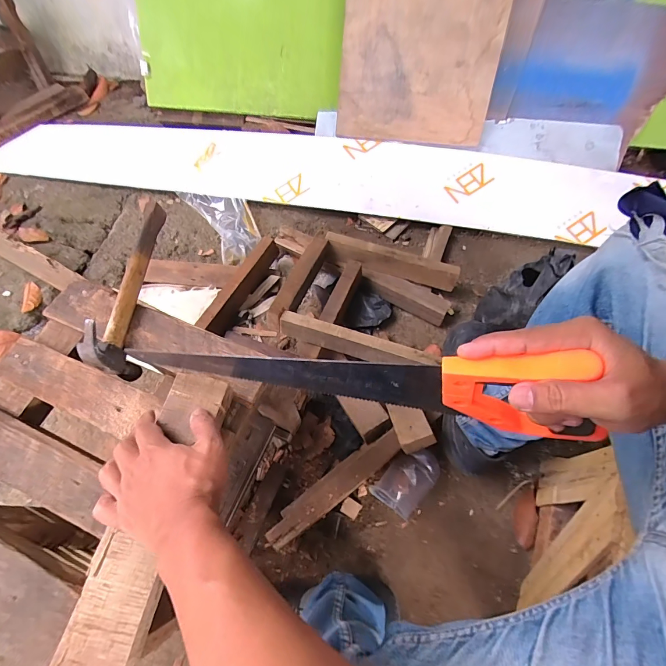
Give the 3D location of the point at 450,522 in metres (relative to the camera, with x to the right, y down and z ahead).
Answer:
(0.231, 0.373, 0.706)

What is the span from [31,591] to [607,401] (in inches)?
19.91

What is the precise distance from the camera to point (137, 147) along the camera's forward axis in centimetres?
111.8

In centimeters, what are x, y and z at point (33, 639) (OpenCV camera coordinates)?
(-26.8, 27.4, 31.9)

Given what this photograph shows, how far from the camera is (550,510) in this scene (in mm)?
648

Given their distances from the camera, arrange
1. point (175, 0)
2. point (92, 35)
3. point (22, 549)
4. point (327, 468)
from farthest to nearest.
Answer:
point (92, 35) → point (175, 0) → point (327, 468) → point (22, 549)

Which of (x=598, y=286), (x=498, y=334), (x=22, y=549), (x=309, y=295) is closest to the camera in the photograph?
(x=498, y=334)

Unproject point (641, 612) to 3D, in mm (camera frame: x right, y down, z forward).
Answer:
(253, 230, 296)

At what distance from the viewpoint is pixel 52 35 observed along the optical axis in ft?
4.080

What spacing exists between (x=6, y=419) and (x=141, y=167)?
952 mm

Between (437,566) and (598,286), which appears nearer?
(598,286)

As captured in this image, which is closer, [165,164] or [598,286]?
[598,286]

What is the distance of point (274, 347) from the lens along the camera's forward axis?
33.45 inches

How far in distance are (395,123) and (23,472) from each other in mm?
1101

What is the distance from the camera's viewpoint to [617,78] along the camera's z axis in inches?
44.03

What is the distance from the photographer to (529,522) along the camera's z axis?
689 mm

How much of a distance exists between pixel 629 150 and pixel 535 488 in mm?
1098

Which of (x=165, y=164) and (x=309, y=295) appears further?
(x=165, y=164)

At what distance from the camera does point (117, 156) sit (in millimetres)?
1129

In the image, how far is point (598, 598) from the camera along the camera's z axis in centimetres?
31.6

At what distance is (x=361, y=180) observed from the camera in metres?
1.015

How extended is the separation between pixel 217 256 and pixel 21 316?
51.7 centimetres

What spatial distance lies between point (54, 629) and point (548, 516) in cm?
71.8
